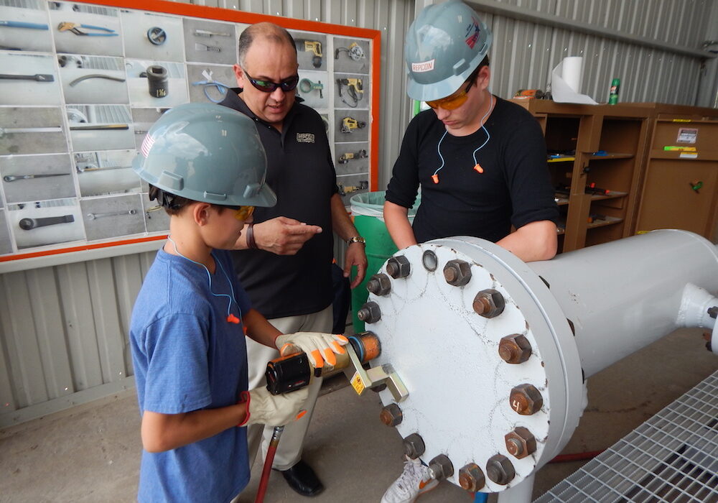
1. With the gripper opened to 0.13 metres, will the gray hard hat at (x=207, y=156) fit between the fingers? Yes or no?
No.
